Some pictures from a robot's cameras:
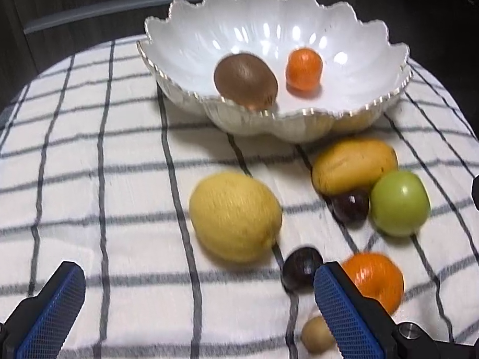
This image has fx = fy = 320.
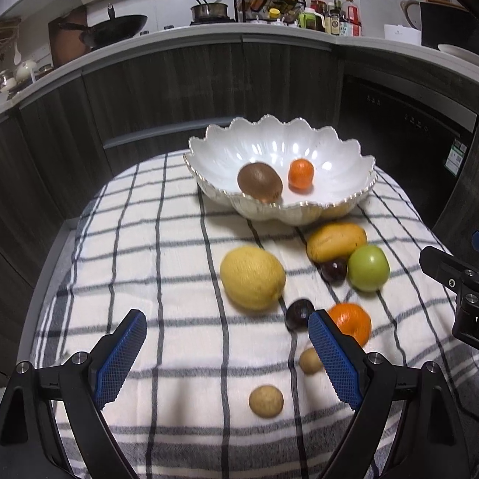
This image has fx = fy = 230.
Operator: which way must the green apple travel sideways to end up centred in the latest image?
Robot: left
